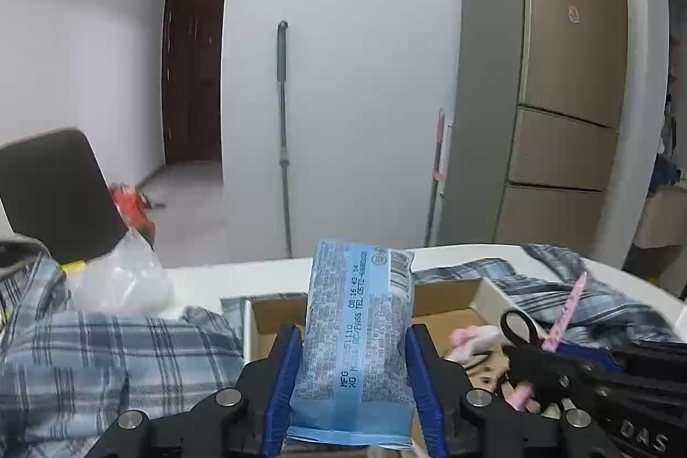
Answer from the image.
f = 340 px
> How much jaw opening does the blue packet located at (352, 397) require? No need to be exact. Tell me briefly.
The blue packet located at (352, 397): about 34 mm.
